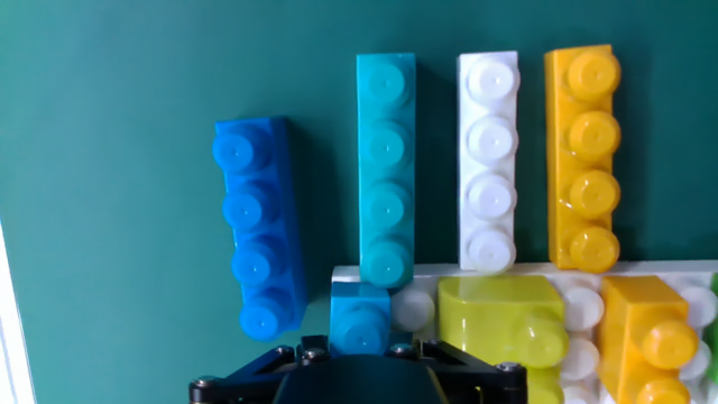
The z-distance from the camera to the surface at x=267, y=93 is 31.3 cm.
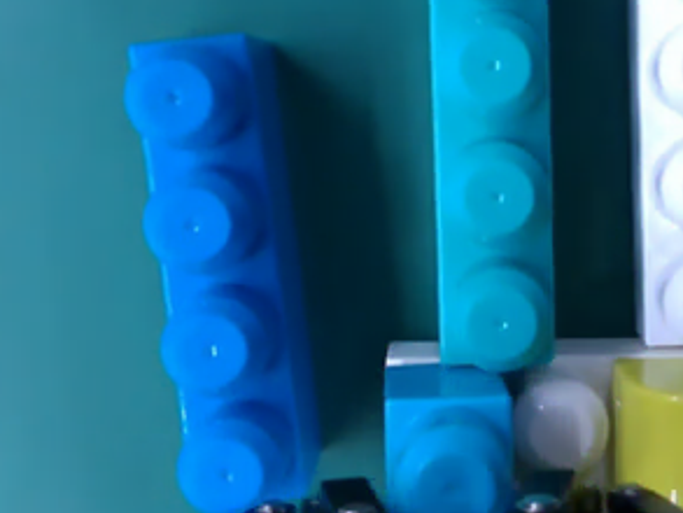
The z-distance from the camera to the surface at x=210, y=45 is 27.7 cm.
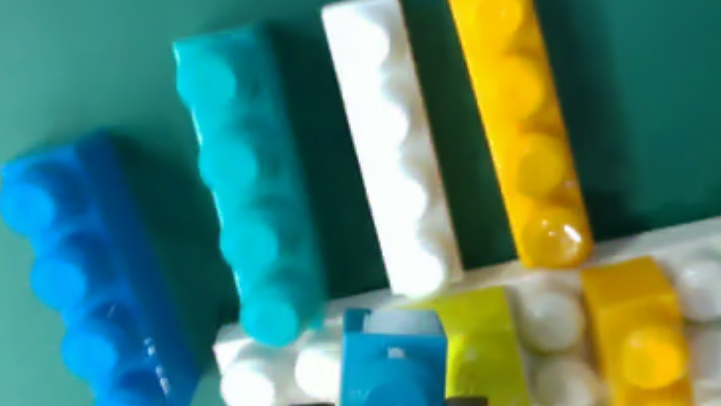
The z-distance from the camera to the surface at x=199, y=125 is 34.4 cm.
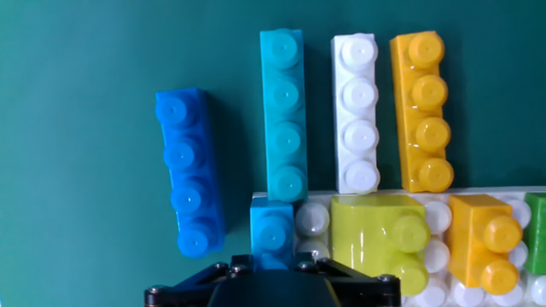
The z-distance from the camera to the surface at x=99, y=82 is 32.1 cm.
